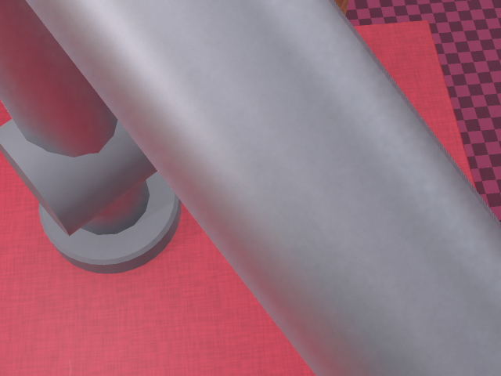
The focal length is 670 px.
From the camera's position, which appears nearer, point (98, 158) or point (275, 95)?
point (275, 95)

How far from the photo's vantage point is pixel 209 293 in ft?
2.21

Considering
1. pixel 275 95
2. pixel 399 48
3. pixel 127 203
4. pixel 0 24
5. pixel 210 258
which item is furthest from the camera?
pixel 399 48

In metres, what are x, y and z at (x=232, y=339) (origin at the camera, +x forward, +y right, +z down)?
(0.653, -0.018, 0.149)

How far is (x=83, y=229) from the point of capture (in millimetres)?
665

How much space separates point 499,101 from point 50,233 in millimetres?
1195

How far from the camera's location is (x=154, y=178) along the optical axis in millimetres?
692

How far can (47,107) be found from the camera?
47.9 cm

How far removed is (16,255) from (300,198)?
1.851 ft

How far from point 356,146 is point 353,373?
0.230 feet

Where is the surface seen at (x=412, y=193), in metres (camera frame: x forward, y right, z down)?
(0.196, 0.048, 0.002)

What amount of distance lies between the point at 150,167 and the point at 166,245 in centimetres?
13.7

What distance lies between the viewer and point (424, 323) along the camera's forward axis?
0.636ft

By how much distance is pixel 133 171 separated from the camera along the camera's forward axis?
1.855 ft

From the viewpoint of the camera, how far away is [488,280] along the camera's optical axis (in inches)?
7.81

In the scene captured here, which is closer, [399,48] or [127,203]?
[127,203]

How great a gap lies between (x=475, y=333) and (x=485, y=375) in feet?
0.04

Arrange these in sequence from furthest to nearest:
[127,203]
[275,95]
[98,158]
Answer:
1. [127,203]
2. [98,158]
3. [275,95]

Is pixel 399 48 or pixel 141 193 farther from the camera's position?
pixel 399 48

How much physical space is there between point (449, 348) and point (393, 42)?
67.1 cm

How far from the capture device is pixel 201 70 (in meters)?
0.19

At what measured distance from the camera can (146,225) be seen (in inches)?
26.29

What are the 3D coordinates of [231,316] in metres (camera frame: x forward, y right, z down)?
(0.663, -0.019, 0.128)
